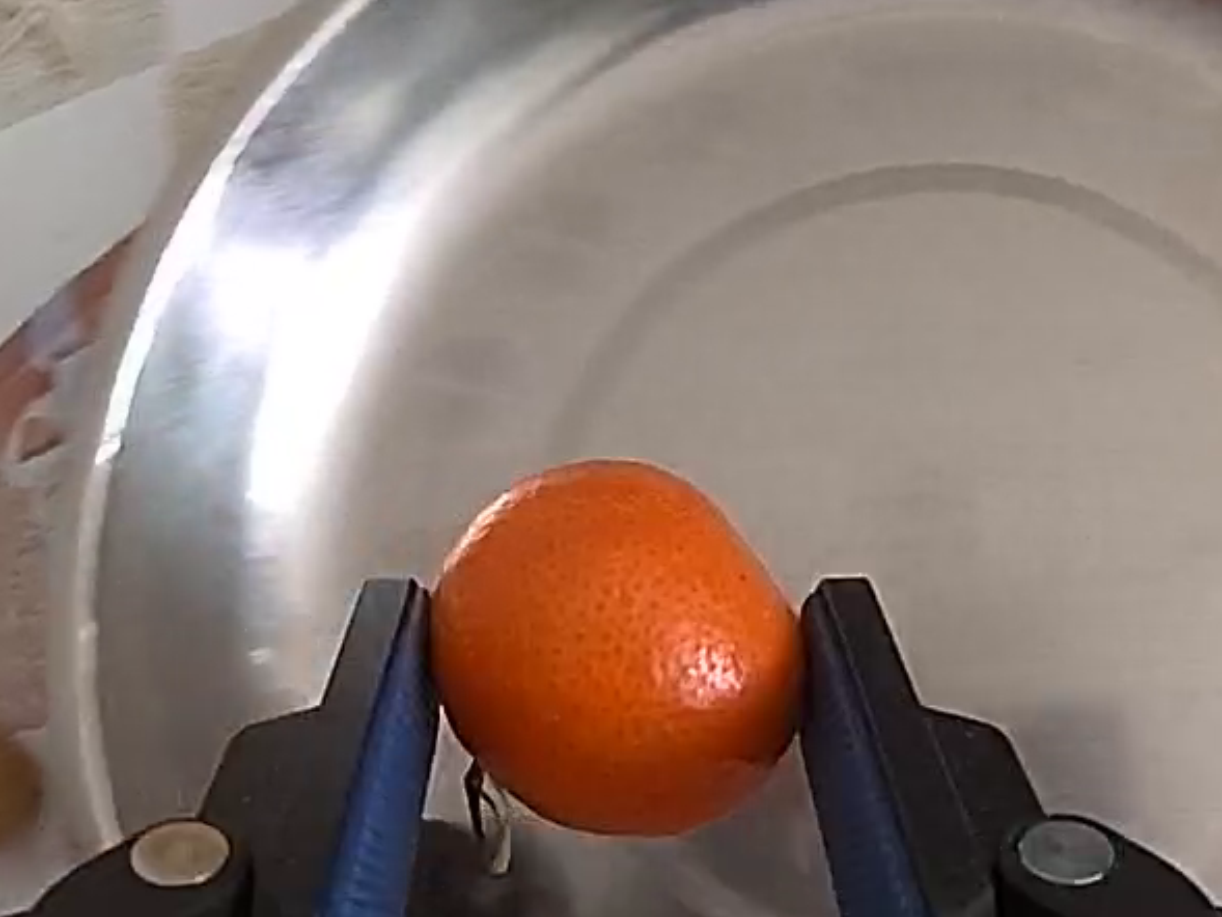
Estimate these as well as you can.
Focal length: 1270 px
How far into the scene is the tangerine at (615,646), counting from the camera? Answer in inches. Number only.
4.1
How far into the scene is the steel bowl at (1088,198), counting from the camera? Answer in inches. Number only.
7.0
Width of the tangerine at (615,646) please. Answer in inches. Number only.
1.2
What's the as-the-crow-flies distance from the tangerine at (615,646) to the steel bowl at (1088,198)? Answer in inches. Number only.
4.4
